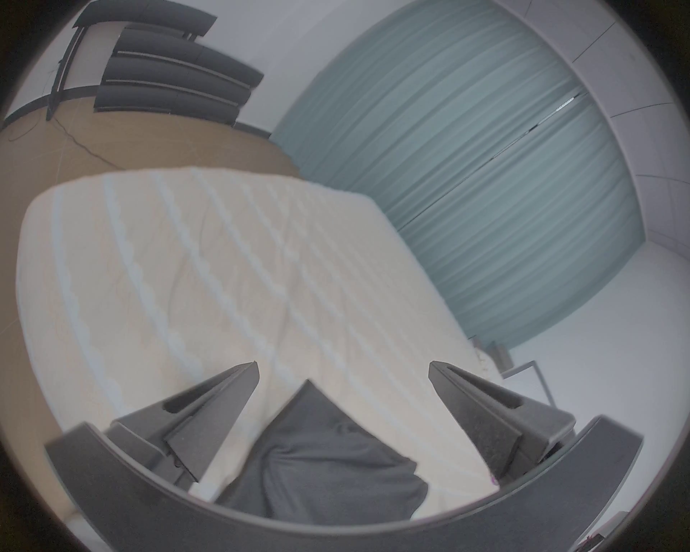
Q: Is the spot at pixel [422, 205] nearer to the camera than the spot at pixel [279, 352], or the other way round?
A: It looks like the spot at pixel [279, 352] is nearer.
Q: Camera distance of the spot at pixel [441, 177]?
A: Close to 125.3 centimeters.
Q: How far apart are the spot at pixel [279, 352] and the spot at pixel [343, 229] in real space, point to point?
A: Approximately 44.5 centimeters.
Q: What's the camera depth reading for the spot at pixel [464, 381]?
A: Close to 6.6 centimeters.
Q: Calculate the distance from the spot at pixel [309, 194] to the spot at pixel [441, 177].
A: Best guess: 124.0 centimeters.
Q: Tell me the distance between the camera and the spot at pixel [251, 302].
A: It's about 22.8 centimeters away.
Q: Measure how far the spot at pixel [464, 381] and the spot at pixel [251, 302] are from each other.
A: 23.9 centimeters
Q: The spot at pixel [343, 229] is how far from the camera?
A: I'd estimate 58.2 centimeters.
